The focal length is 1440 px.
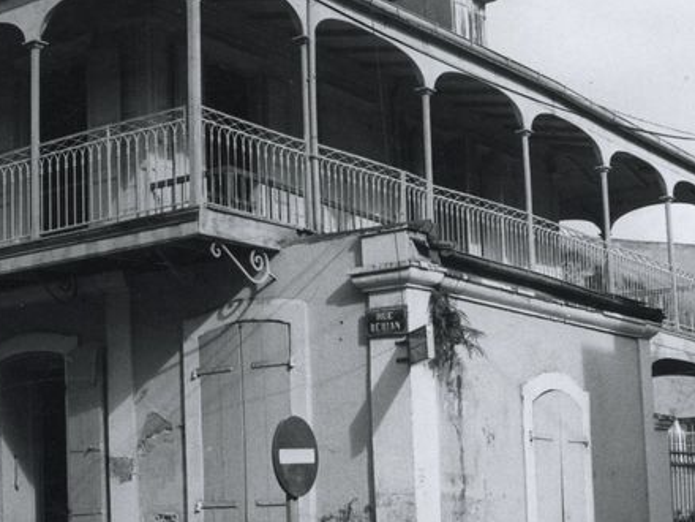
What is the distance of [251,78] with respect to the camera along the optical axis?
17.9 metres

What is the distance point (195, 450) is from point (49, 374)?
10.0 ft

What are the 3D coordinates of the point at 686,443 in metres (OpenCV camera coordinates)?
(4.79, 2.60, 20.76)

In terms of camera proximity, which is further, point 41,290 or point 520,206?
point 520,206

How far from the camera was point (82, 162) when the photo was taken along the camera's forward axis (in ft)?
55.0

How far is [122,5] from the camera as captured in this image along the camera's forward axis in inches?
638

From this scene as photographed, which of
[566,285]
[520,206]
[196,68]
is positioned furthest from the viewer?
[520,206]

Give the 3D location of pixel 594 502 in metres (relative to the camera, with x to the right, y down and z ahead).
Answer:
(2.84, 2.78, 16.76)

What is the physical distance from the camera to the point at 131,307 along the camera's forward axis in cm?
1569

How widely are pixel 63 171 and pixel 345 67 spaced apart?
417 cm

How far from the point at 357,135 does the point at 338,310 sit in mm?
5567

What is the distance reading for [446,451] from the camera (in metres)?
14.1

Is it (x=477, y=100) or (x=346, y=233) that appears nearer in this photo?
(x=346, y=233)

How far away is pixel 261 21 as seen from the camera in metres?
17.0

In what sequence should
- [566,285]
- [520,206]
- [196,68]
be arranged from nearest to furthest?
[196,68]
[566,285]
[520,206]

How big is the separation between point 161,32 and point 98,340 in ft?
12.0

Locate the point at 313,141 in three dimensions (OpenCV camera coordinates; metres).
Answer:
(-0.36, -1.24, 15.25)

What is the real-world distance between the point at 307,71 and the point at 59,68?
4.23 metres

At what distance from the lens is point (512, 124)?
19.8 meters

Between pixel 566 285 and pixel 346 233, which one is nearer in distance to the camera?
pixel 346 233

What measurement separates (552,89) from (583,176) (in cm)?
438

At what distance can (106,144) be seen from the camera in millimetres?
16065

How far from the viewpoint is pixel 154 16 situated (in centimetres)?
1666
